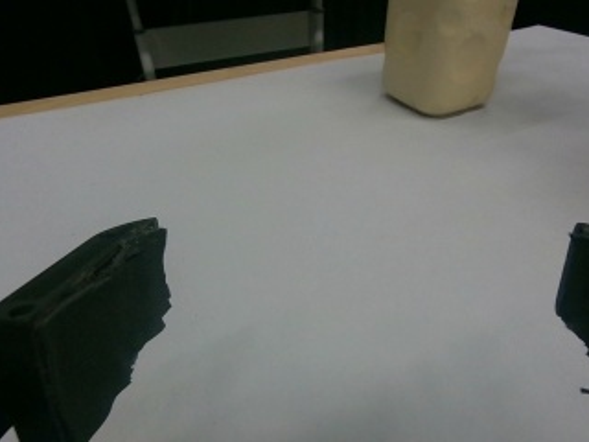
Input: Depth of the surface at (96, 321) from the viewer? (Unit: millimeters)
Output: around 68 mm
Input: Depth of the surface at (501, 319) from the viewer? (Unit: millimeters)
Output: around 174 mm
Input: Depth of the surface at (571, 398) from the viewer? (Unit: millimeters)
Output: around 145 mm
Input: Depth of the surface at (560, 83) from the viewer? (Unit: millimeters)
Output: around 401 mm
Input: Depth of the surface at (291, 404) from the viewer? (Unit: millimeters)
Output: around 150 mm
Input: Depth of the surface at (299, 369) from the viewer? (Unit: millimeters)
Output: around 161 mm
